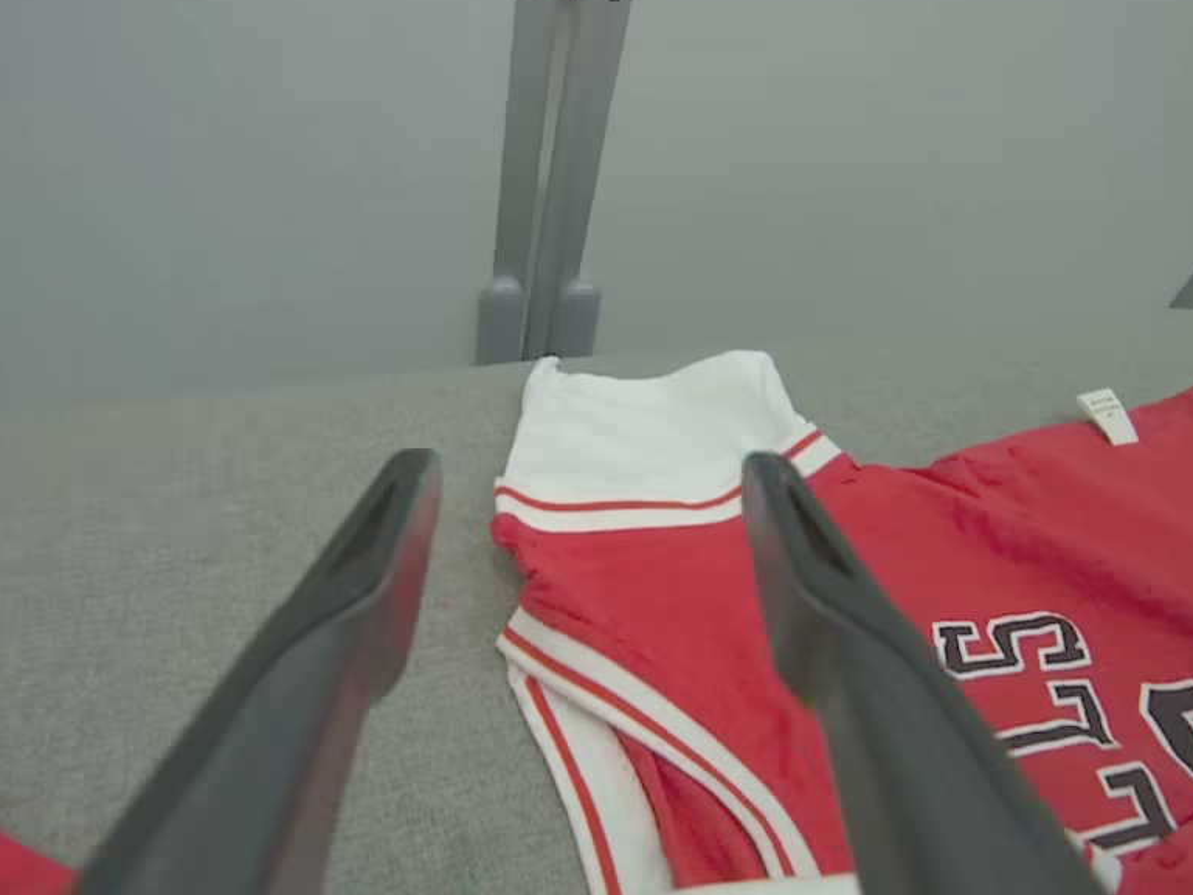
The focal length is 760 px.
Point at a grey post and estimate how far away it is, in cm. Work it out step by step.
Location: (560, 135)
Opposite edges: (505, 126), (604, 138)
Apparent span = √((604 − 505)² + (138 − 126)²) = 100 px
Real span ≈ 7.9 cm
Depth = focal length × real span ÷ apparent span = 760 × 7.9 ÷ 100 = 60.0 cm
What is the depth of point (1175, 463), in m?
0.367
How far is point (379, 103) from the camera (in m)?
0.535
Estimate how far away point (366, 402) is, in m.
0.340
